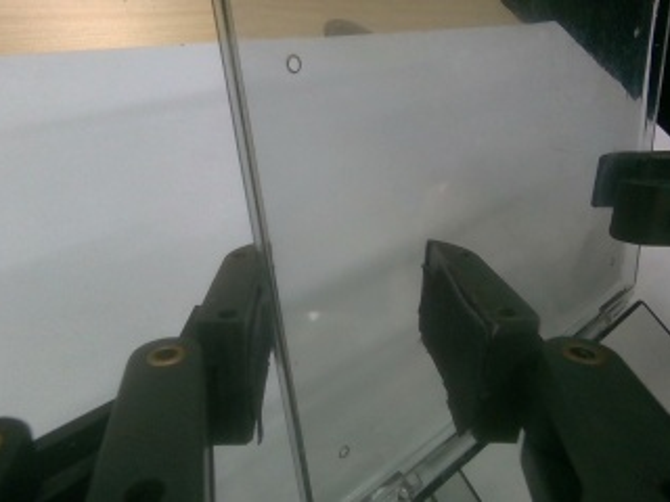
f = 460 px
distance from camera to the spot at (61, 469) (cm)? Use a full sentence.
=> The distance between the lens and the spot at (61, 469) is 6.1 centimetres.
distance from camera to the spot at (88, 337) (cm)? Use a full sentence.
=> The distance between the lens and the spot at (88, 337) is 15.4 centimetres.
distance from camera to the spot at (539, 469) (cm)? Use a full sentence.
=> The distance between the lens and the spot at (539, 469) is 6.7 centimetres.
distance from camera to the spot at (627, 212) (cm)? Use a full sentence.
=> The distance between the lens and the spot at (627, 212) is 17.4 centimetres.
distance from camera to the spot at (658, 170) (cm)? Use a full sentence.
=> The distance between the lens and the spot at (658, 170) is 19.5 centimetres.
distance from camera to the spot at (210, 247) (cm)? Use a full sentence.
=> The distance between the lens and the spot at (210, 247) is 19.0 centimetres.
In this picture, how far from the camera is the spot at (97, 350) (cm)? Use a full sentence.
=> The spot at (97, 350) lies at roughly 15.3 centimetres from the camera.
